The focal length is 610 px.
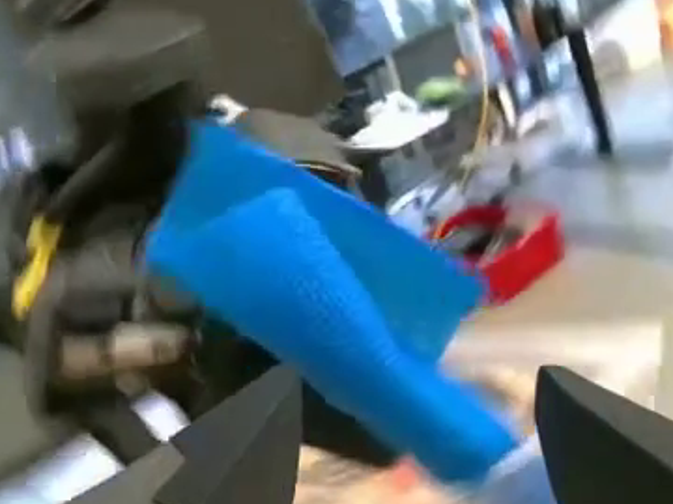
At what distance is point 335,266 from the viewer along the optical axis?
15.8 centimetres

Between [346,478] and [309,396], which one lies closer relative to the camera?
[309,396]

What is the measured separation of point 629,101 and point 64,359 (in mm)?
4648

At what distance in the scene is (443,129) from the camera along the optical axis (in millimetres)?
2436

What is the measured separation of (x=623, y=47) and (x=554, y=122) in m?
0.714

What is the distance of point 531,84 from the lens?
173.66 inches

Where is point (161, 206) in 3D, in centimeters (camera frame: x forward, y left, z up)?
(28.7, 8.1, 2.1)

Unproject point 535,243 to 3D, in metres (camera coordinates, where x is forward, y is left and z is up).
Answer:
(2.609, -0.869, 0.036)

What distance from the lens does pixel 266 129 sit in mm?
243

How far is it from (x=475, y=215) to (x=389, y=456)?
2.949m

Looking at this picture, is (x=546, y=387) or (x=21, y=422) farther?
(x=21, y=422)

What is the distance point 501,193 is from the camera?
3741 mm

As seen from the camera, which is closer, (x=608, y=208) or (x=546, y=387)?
(x=546, y=387)

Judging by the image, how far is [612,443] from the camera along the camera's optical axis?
7.6cm

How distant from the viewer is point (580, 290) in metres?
2.444

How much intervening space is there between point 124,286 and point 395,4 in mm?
3975

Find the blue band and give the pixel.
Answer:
[320, 323]

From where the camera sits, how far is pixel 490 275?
8.310 feet
